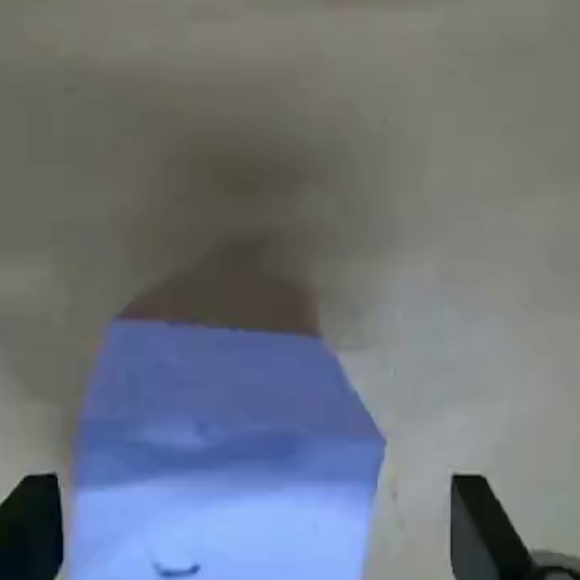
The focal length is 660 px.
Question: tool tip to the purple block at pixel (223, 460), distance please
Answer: 3.7 centimetres.

